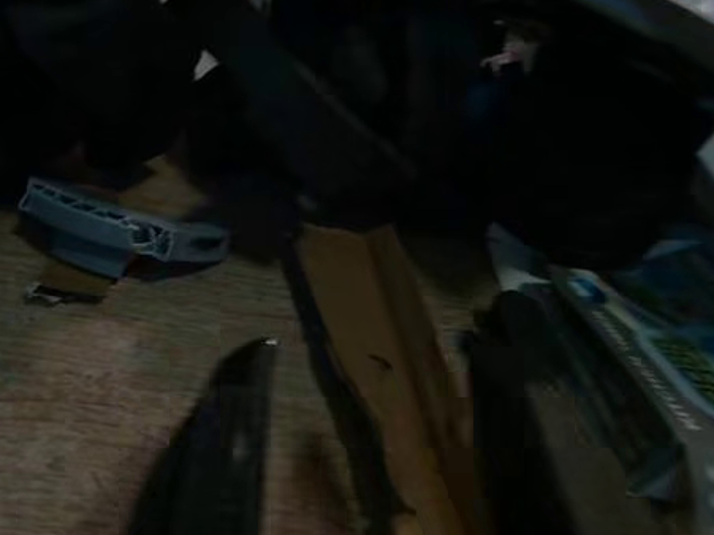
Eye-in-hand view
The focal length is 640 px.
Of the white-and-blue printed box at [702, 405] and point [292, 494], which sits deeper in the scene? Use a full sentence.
Of the white-and-blue printed box at [702, 405] and point [292, 494], the one with the larger depth is the white-and-blue printed box at [702, 405].
